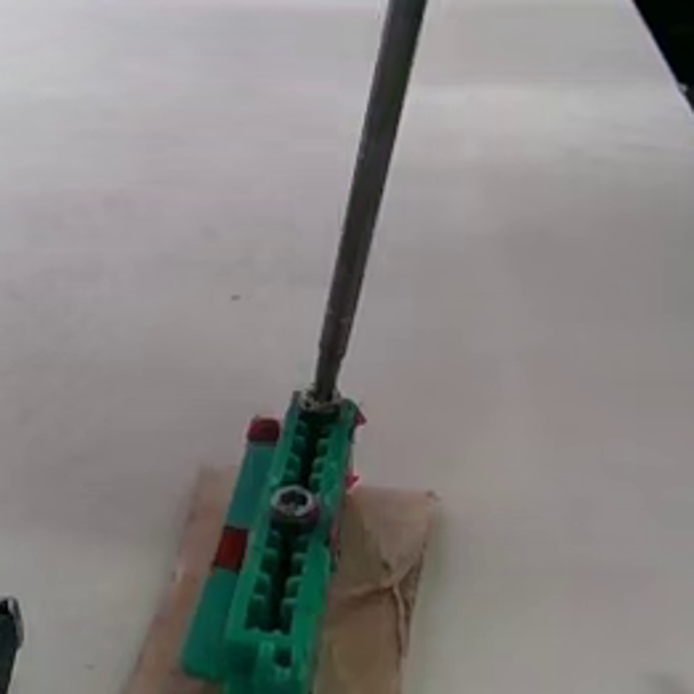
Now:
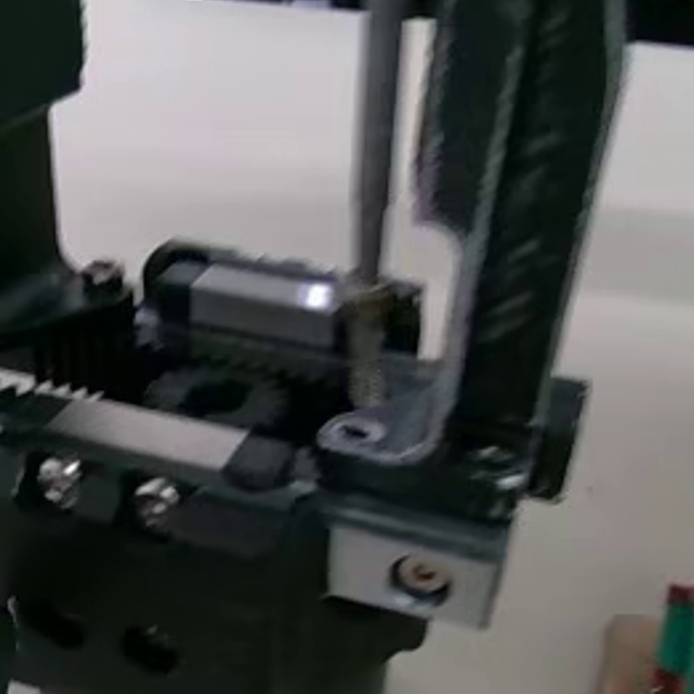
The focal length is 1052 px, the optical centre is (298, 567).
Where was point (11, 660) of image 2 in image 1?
on the gripper
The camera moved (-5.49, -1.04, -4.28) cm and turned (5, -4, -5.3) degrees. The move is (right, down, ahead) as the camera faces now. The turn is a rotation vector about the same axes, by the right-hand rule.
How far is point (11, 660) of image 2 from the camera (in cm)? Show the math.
Match in image 1: it moves with the camera, so can't triangulate
Depth ≈ 11.0 cm
